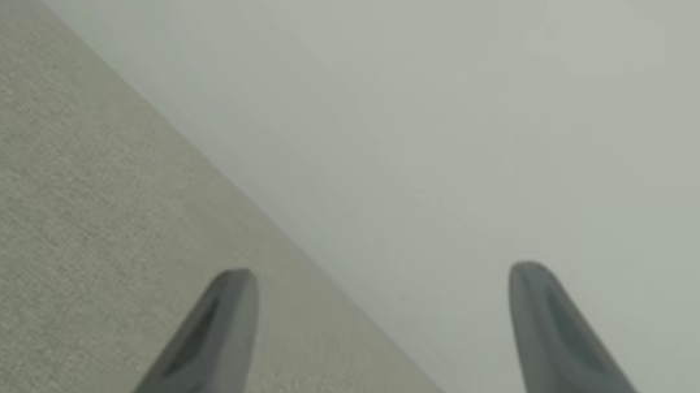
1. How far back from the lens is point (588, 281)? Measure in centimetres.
72.2cm from the camera.
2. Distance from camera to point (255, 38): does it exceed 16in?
Yep
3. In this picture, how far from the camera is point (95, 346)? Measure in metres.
Close to 0.266m.
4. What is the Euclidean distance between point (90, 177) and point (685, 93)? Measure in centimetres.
roughly 55.7cm
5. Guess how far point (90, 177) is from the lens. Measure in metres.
0.334m from the camera.
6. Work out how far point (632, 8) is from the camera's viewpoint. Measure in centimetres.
Looks like 58.9cm.
